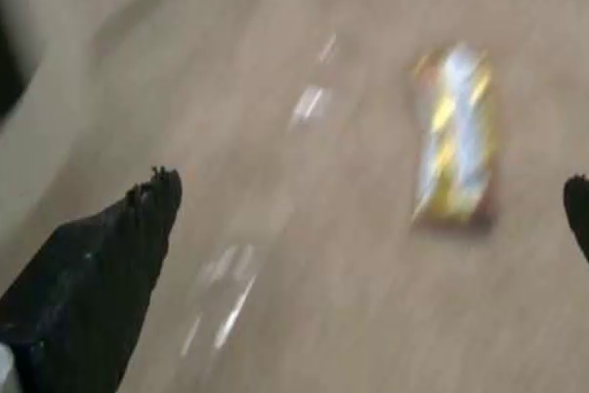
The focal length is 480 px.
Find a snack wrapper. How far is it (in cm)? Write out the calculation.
Location: (456, 134)
Edges: (421, 134), (498, 135)
Apparent size = sqrt((498 - 421)**2 + (135 - 134)**2) = 77 px
True size ~ 8.1 cm
Depth = focal length * true size / apparent size = 480 * 8.1 / 77 = 50.5 cm
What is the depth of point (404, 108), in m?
0.520
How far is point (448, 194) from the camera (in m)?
0.455
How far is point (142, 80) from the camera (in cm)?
54.5
